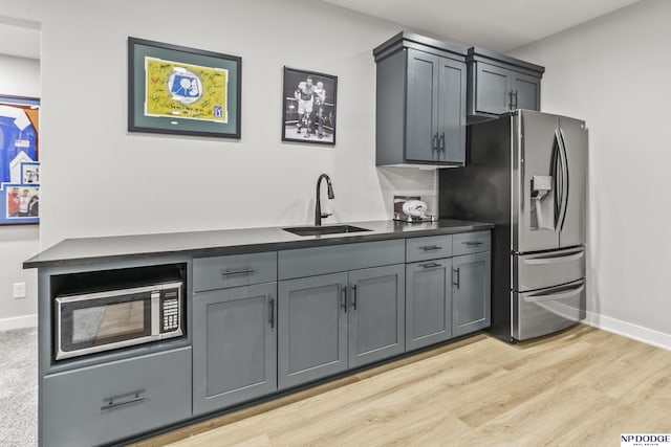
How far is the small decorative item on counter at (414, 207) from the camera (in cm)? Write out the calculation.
Edges: (393, 218), (436, 218)
Actual size ≈ 37.3 cm
Apparent size = 436 − 393 = 43 px
Focal length ≈ 360 px
Distance = focal length × actual size ÷ apparent size = 360 × 37.3 ÷ 43 = 312.3 cm
